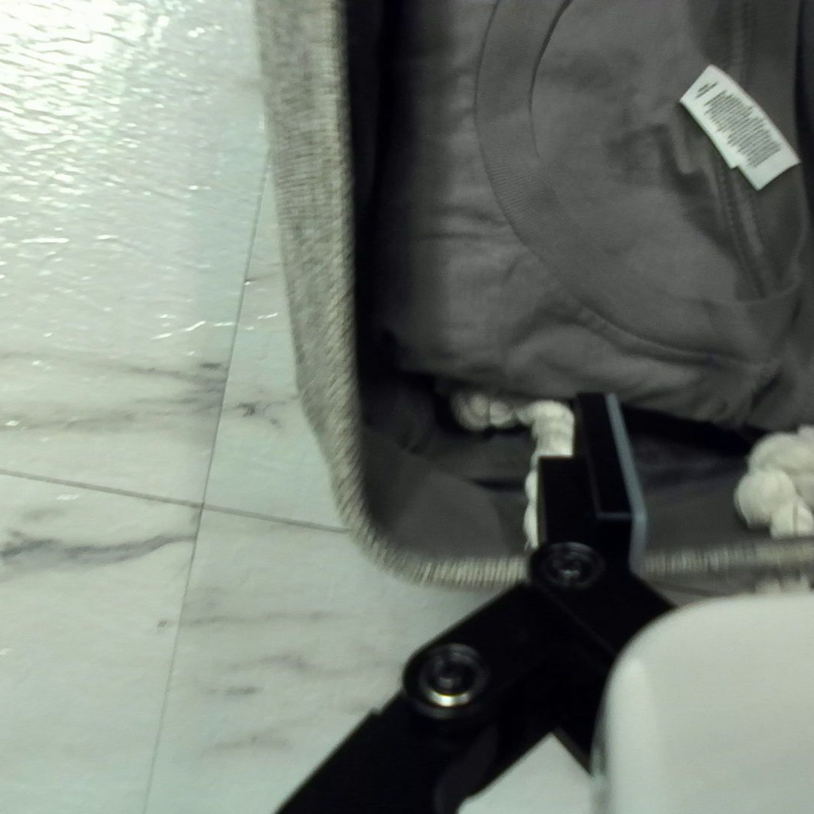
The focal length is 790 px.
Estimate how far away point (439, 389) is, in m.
0.294
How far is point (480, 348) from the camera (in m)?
0.265
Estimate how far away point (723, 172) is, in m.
0.264
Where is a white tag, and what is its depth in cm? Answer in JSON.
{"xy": [742, 131], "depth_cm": 26.1}
